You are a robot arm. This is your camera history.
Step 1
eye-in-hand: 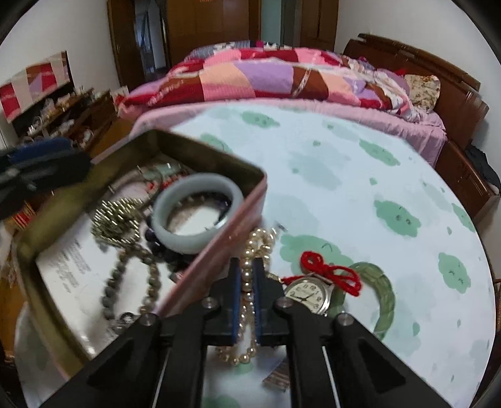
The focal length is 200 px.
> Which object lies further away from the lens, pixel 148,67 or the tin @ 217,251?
pixel 148,67
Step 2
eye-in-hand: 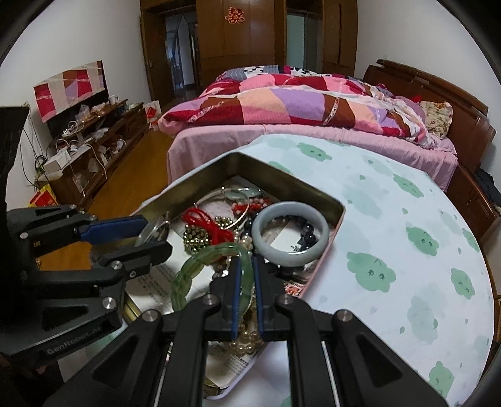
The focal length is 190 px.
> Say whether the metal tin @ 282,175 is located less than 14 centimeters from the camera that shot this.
no
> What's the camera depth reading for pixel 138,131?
around 177.5 centimeters
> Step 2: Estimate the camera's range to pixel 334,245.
around 19.1 centimeters
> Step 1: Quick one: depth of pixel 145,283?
around 12.5 centimeters
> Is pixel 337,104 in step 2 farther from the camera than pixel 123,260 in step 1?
yes
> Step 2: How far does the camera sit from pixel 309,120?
around 75.1 centimeters
